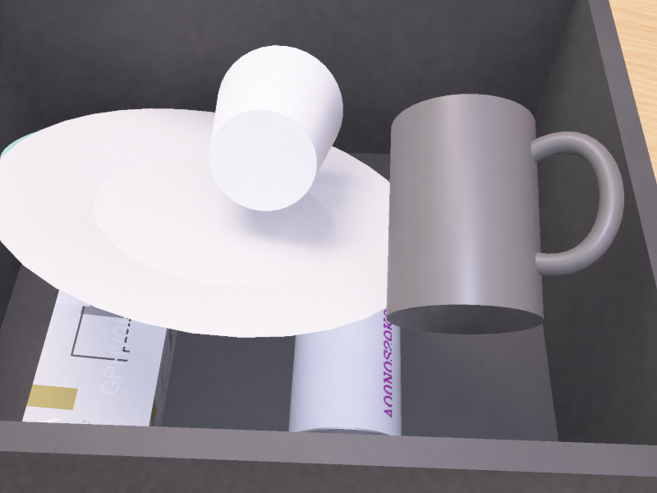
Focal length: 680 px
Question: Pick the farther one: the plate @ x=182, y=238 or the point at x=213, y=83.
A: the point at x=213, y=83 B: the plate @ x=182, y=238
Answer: A: the point at x=213, y=83

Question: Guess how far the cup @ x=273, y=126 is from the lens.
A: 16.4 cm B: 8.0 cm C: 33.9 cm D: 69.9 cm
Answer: C: 33.9 cm

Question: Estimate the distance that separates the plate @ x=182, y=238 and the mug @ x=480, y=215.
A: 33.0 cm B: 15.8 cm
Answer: B: 15.8 cm

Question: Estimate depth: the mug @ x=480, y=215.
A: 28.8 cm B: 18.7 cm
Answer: A: 28.8 cm

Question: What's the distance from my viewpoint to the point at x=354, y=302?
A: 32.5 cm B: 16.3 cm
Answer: A: 32.5 cm

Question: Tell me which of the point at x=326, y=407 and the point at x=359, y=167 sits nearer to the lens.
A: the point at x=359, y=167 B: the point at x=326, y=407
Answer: B: the point at x=326, y=407

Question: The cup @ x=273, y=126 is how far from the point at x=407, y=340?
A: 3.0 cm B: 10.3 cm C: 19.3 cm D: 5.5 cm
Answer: C: 19.3 cm

